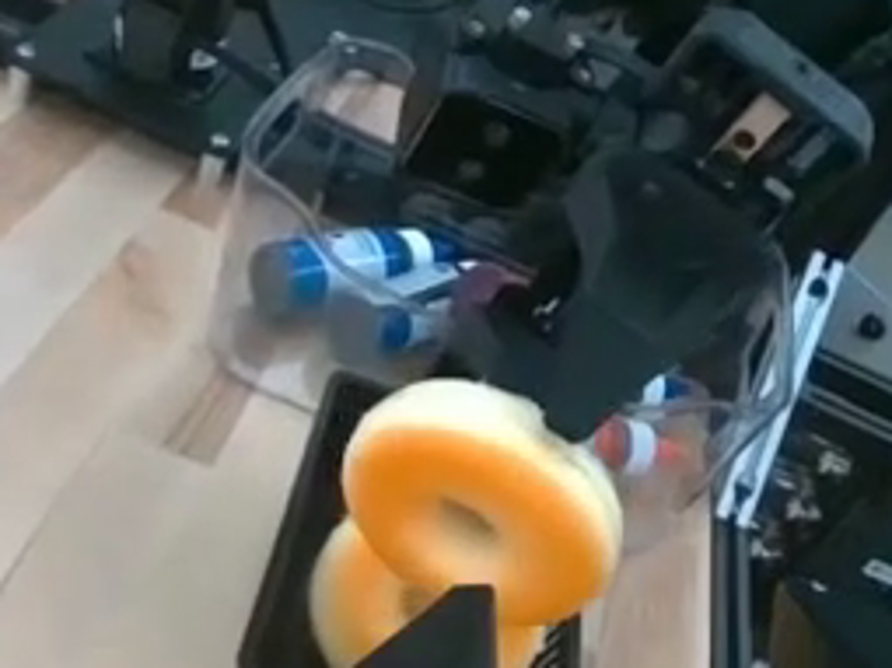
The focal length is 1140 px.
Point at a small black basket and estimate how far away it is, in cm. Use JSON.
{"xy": [278, 610], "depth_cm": 37.1}
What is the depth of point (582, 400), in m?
0.294
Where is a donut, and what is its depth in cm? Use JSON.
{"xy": [365, 606], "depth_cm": 36.0}
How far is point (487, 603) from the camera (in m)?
0.103
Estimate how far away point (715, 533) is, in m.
0.578
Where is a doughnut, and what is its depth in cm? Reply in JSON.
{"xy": [480, 501], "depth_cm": 32.0}
